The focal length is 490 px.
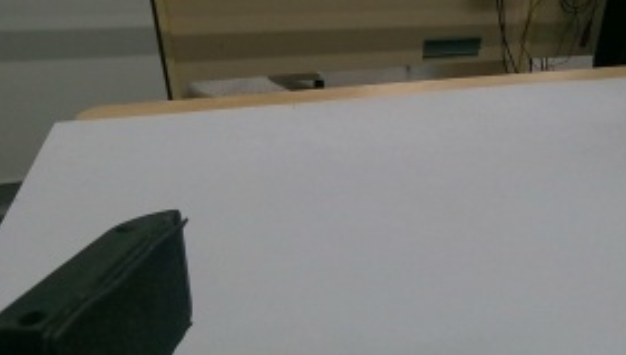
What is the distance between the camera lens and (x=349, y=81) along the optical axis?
1.594 meters

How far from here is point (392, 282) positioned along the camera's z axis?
0.236 m

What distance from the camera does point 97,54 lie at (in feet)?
4.508

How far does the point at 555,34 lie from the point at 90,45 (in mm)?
1490

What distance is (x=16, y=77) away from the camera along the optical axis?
1355 millimetres

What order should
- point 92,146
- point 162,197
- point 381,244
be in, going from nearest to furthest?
point 381,244, point 162,197, point 92,146

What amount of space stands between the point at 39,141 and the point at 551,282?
151.3 cm

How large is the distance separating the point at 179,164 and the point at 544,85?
38.7 centimetres

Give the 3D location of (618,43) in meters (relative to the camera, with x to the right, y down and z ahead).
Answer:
(0.911, -0.403, 1.373)

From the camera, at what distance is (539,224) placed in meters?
0.278

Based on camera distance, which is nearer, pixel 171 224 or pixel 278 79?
pixel 171 224

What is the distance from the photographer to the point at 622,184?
317mm

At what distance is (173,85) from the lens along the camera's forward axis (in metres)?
1.476

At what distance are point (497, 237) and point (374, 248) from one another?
0.072 m

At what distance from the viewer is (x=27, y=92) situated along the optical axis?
1.379 meters

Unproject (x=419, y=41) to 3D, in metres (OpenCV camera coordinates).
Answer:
(0.351, -0.447, 1.579)

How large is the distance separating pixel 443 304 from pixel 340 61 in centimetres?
140.8

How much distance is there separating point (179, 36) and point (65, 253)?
1.264 meters

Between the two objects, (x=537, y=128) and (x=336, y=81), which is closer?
(x=537, y=128)

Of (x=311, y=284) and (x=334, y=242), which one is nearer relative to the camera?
(x=311, y=284)

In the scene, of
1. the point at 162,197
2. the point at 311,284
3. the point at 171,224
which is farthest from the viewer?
the point at 162,197

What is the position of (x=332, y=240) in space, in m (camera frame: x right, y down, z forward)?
(0.011, 0.035, 0.270)

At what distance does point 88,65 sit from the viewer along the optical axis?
1383 millimetres
